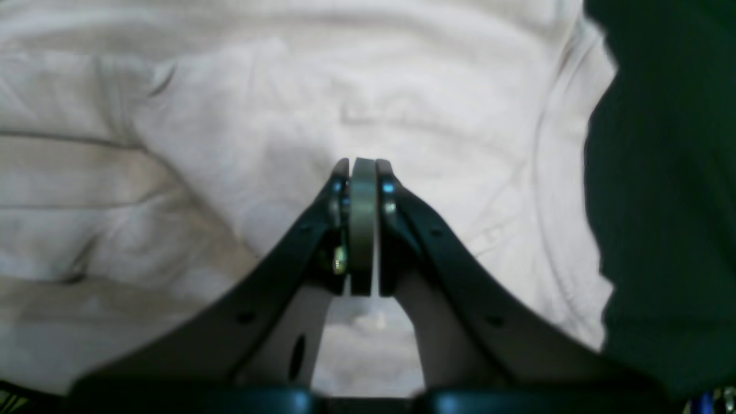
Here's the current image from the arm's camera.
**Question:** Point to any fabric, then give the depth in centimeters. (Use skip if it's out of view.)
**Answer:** [230, 115], 15.9 cm

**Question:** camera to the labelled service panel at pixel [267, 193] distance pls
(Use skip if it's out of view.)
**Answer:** skip

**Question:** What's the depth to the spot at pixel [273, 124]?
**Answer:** The depth is 16.3 cm.

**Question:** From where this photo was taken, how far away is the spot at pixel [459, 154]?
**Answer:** It's 18.0 cm away.

